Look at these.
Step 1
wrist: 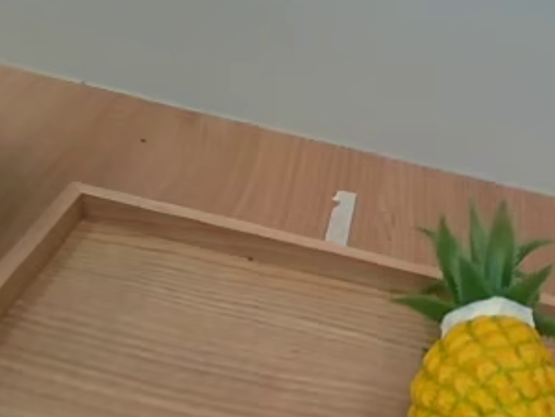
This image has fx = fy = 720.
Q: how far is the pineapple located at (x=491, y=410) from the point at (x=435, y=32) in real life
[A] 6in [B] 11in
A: B
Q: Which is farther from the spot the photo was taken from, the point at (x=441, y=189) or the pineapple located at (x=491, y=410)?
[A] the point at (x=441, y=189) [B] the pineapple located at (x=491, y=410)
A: A
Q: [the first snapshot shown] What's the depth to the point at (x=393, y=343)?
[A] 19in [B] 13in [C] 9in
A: B
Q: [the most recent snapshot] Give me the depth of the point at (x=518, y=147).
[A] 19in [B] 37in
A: A
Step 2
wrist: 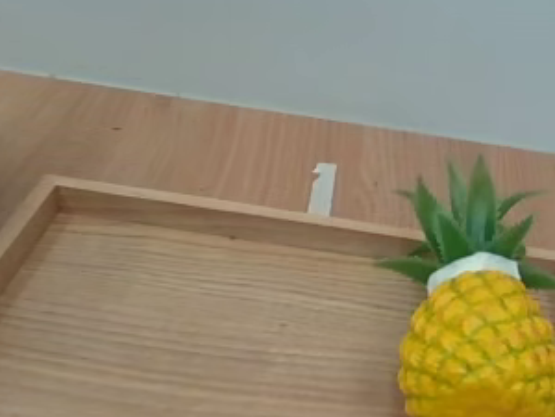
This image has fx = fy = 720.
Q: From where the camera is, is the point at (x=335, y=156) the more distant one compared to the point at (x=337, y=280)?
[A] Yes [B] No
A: A
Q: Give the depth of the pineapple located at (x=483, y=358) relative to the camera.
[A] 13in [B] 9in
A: B
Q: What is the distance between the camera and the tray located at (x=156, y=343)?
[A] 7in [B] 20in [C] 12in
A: C
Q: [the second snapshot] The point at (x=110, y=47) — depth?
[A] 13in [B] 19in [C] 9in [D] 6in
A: B
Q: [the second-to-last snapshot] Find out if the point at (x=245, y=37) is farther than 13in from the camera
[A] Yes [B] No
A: A
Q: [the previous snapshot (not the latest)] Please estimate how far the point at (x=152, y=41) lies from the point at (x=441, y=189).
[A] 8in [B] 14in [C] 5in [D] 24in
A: A
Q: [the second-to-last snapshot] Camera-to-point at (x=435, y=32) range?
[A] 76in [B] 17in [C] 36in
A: B
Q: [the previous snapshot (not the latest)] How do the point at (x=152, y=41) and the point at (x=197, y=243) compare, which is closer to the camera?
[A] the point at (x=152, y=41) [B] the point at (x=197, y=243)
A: B
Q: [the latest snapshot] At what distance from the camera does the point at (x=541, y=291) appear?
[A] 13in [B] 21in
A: A
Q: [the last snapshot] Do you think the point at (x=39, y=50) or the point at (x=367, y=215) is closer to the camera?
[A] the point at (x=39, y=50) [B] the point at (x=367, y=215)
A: B
